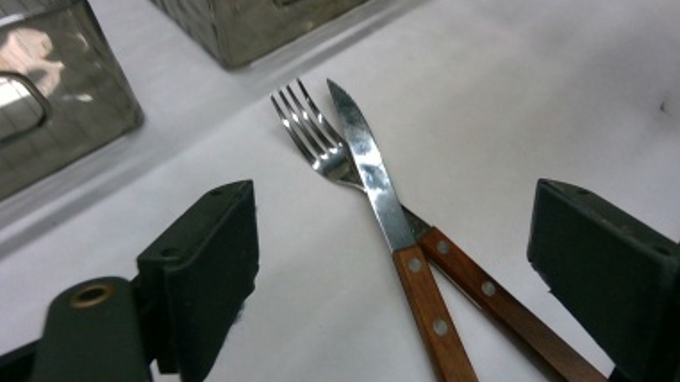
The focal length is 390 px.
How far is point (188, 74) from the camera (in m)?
0.23
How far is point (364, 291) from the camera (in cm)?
17.4
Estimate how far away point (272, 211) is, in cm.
18.8
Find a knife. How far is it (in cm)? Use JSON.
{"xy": [418, 241], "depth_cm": 18.2}
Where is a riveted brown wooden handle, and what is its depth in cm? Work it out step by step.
Position in the image: (452, 366)
Endpoints: (418, 327), (449, 314)
Size in pixels = sqrt((449 - 418)**2 + (327 - 314)**2) = 34 px
Physical size ~ 1.4 cm
Distance = focal length * physical size / size in pixels = 390 * 1.4 / 34 = 16.1 cm
